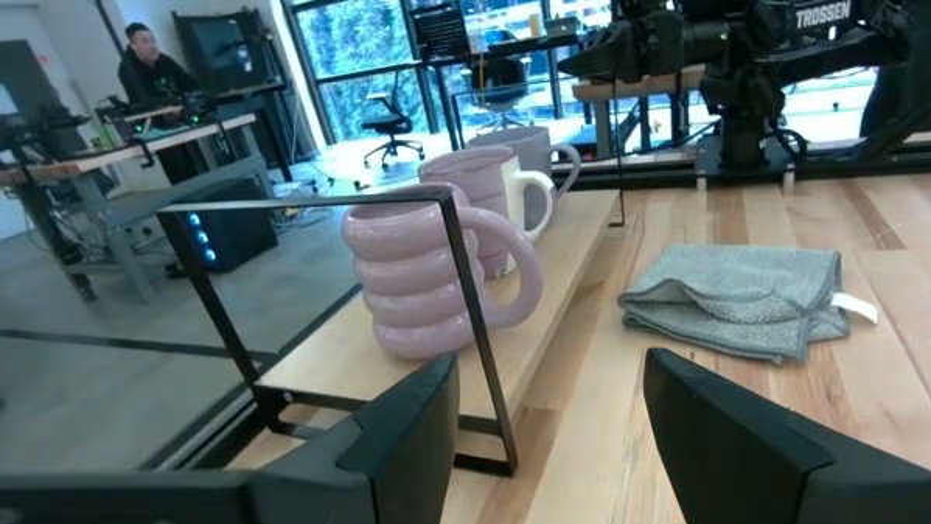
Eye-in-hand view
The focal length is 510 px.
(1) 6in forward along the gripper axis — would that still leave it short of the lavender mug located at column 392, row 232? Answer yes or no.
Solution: Yes.
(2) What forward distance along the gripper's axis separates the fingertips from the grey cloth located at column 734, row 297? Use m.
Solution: Still 0.279m.
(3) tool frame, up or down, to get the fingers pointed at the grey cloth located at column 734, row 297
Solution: It's down in the gripper's frame.
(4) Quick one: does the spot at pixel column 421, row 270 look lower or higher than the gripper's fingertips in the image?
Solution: In the image, the spot at pixel column 421, row 270 appears higher than the gripper's fingertips.
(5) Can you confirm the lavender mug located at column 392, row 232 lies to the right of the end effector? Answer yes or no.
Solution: No.
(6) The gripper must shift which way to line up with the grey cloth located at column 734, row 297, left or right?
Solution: I'd say right.
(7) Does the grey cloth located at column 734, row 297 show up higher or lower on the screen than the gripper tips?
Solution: The grey cloth located at column 734, row 297 is higher in the picture.
